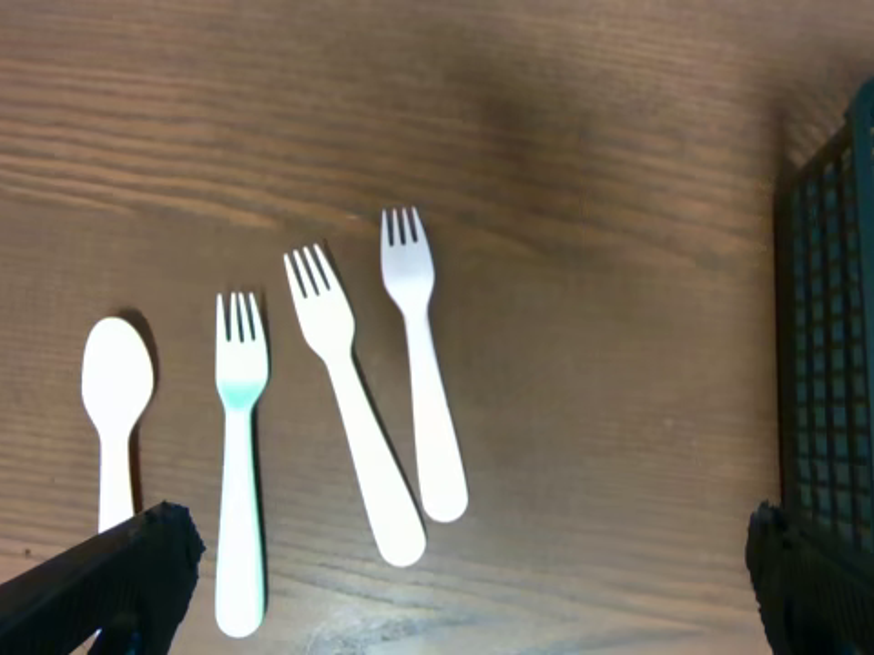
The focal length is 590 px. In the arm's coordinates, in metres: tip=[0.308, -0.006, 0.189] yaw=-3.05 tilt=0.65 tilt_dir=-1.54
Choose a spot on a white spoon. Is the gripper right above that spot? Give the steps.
White spoon: at (117, 361)
Going straight down, the gripper lands at: (444, 474)
Error right in the image ~ -0.161 m
Error up in the image ~ 0.052 m
Image right, in the arm's axes = (cos(yaw), sin(yaw)) = (cos(-3.05), sin(-3.05)) = (-0.996, -0.091)
Image up, in the arm's axes = (-sin(yaw), cos(yaw)) = (0.091, -0.996)
Move = error right * image right + error up * image up = -0.161 * (-0.996, -0.091) + 0.052 * (0.091, -0.996) = (0.165, -0.037) m
New position = tip + move = (0.308, -0.006) + (0.165, -0.037) = (0.473, -0.043) m
Length of the move = sqrt(0.165**2 + (-0.037)**2) = 0.169 m
Lined up (within 0.02 m)? 0.169 >= 0.02, so no
